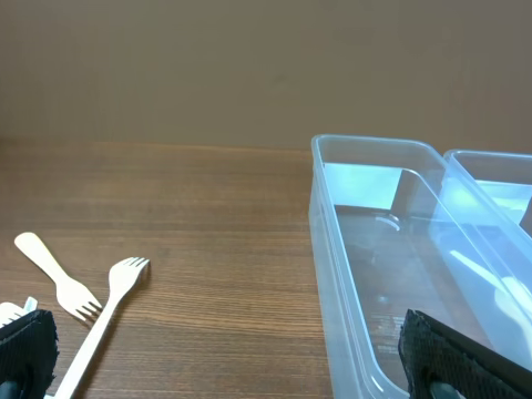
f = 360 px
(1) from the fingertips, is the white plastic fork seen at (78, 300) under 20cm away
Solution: No
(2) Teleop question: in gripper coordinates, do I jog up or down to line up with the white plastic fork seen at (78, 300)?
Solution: Down
